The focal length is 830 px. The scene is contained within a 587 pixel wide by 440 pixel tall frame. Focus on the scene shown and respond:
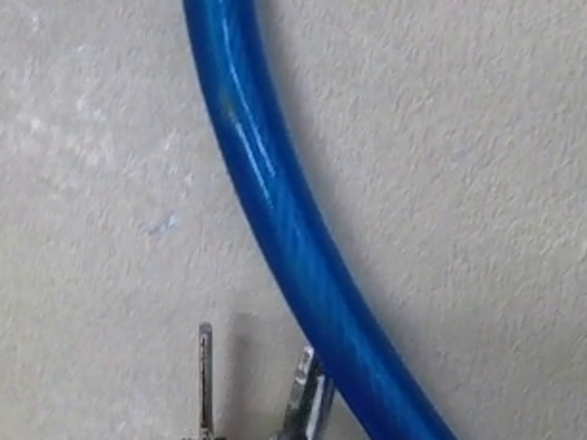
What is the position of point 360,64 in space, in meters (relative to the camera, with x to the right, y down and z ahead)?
(0.011, -0.027, 0.150)

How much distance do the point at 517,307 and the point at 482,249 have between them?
12mm

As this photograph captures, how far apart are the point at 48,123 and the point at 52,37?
1.6 centimetres

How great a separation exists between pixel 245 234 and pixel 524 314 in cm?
5.2

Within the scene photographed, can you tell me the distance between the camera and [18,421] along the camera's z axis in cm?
16.5

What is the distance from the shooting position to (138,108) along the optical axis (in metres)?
0.156

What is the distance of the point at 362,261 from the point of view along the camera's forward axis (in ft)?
0.502

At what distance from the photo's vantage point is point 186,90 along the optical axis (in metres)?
0.155

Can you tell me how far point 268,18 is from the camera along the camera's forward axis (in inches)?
5.97

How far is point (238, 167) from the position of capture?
14.3 centimetres

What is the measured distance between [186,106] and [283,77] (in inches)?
0.74

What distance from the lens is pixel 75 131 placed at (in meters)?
0.158

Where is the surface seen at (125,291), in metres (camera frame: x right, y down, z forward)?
(-0.033, 0.014, 0.160)

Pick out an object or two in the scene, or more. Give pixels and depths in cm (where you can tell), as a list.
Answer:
- key [205,379]: 15.6 cm
- blue cable lock [297,236]

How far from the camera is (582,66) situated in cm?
14.6
